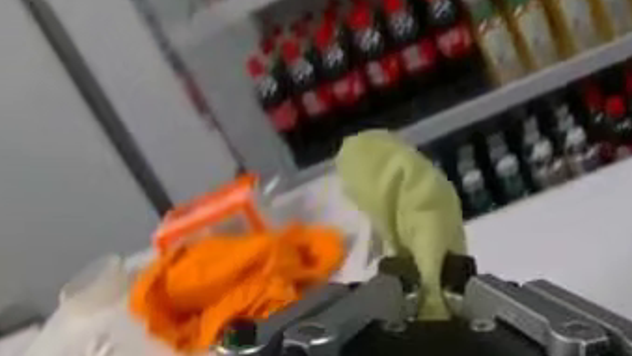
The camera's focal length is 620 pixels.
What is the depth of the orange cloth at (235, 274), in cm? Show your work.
Physical size ≈ 23.1 cm
Edges: (145, 323), (326, 225)
Apparent size = √((326 - 145)² + (323 - 225)²) = 206 px
Depth = focal length × physical size / apparent size = 620 × 23.1 / 206 = 69.5 cm
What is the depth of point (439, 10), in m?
1.104
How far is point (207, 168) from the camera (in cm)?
190.3
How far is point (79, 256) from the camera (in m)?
2.050
